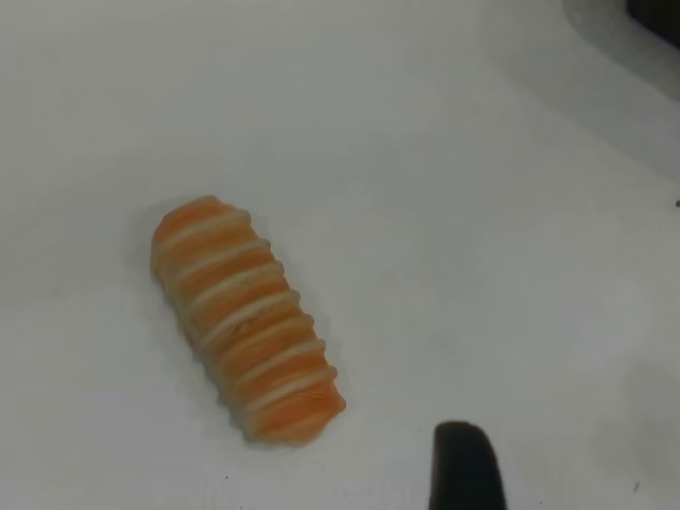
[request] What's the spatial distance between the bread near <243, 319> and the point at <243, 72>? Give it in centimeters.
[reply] approximately 18.1 centimeters
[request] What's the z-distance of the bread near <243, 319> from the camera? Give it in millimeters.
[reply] approximately 437 millimeters
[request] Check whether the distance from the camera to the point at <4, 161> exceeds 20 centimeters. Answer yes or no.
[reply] yes
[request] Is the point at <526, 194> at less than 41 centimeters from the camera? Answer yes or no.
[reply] no
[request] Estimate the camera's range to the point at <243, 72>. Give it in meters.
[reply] approximately 0.539 meters
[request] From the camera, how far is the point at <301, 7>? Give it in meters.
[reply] approximately 0.561 meters
